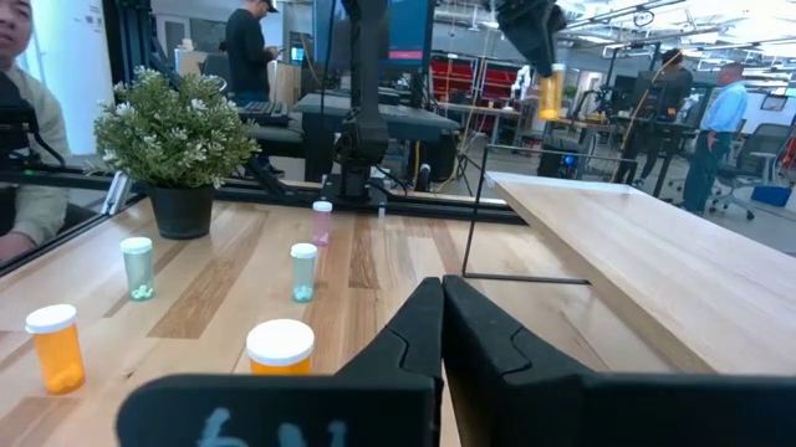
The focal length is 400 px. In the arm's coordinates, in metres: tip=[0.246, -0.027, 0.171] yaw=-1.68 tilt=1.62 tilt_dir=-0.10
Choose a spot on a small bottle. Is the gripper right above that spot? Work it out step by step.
Small bottle: pixel (51, 327)
Where the gripper would land: below the picture
Error right in the picture ≈ -0.237 m
Error up in the picture ≈ 0.137 m
Picture right, in the arm's axes = (cos(yaw), sin(yaw)) = (cos(-1.68), sin(-1.68)) = (-0.109, -0.994)
Picture up, in the arm's axes = (-sin(yaw), cos(yaw)) = (0.994, -0.109)
Move = error right · picture right + error up · picture up = -0.237 · (-0.109, -0.994) + 0.137 · (0.994, -0.109) = (0.162, 0.221) m
New position = tip + move = (0.246, -0.027) + (0.162, 0.221) = (0.408, 0.194) m
Distance to move = √(0.162² + 0.221²) = 0.274 m
Lined up (within 0.02 m)? 0.274 ≥ 0.02, so no
